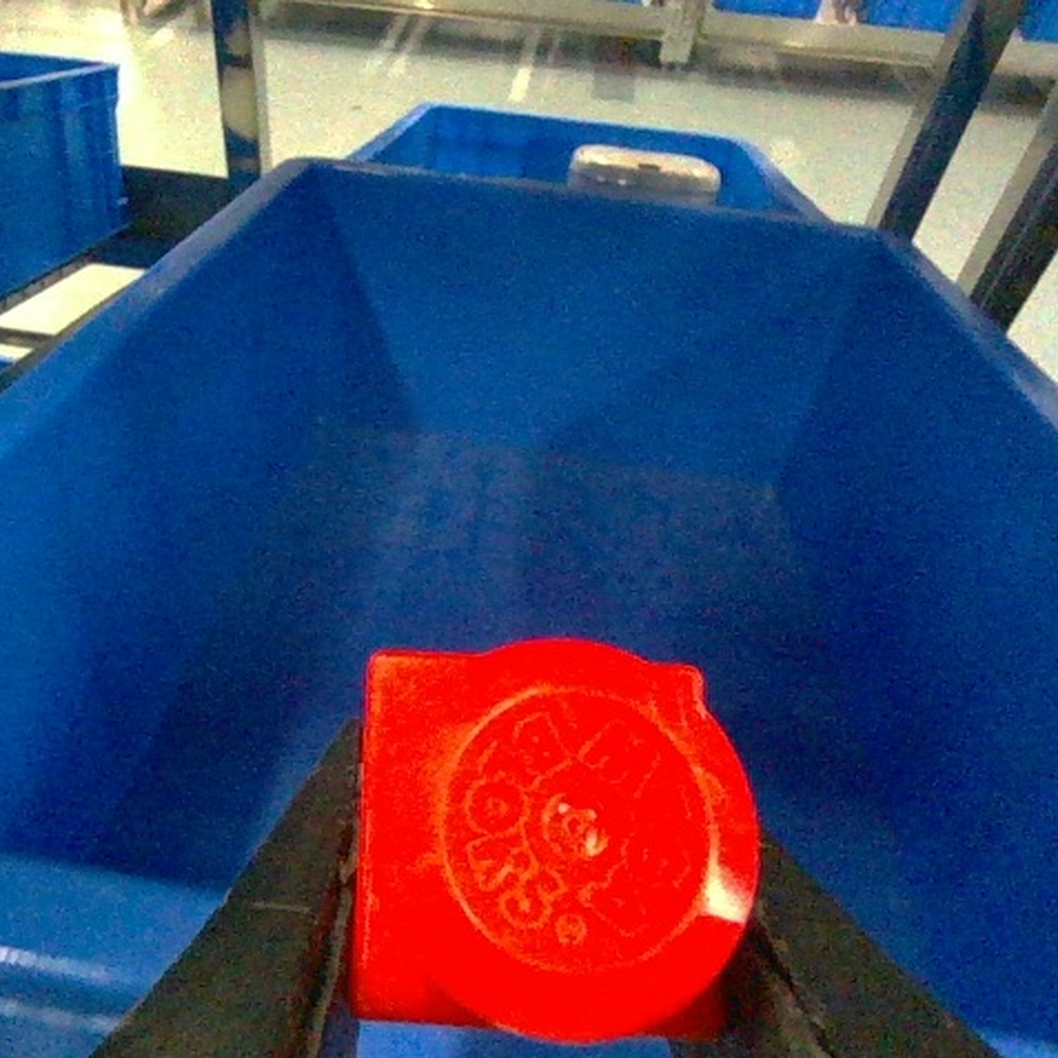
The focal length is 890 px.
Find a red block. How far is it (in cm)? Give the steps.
Location: (553, 832)
Opposite edges: (359, 831), (760, 850)
Apparent size = sqrt((760 - 359)^2 + (850 - 831)^2) = 401 px
True size ≈ 3.1 cm
Depth = focal length * true size / apparent size = 890 * 3.1 / 401 = 6.9 cm
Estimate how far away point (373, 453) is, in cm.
57.9
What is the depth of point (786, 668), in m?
0.451
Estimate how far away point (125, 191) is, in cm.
97.8
